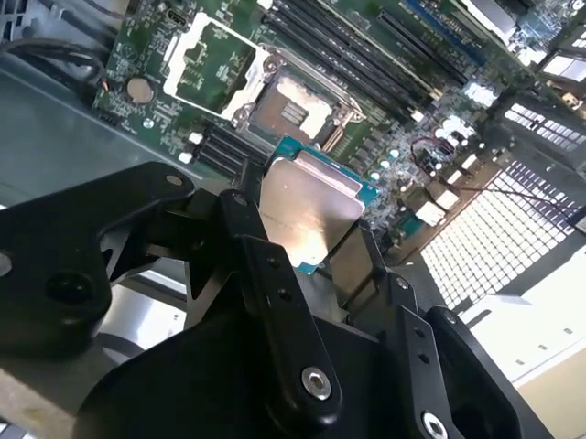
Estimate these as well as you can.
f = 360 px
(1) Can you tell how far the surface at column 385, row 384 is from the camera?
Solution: Measured from the camera, the surface at column 385, row 384 is 78 mm away.
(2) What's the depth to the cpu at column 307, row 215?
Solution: In this image, the depth of the cpu at column 307, row 215 is roughly 145 mm.
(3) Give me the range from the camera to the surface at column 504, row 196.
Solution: Along the camera's viewing axis, the surface at column 504, row 196 is 280 mm out.
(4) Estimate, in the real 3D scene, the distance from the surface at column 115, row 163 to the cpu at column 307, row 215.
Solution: The 3D distance between the surface at column 115, row 163 and the cpu at column 307, row 215 comes to 208 mm.
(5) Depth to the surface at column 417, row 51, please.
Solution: Measured from the camera, the surface at column 417, row 51 is 278 mm away.
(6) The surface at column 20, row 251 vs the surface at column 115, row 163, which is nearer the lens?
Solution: Of the surface at column 20, row 251 and the surface at column 115, row 163, the shallower in depth is the surface at column 20, row 251.
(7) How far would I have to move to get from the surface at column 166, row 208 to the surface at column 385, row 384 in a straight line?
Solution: Straight-line distance, the surface at column 166, row 208 to the surface at column 385, row 384: 69 mm.
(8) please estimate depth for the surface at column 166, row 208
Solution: The distance from the camera to the surface at column 166, row 208 is 96 mm.
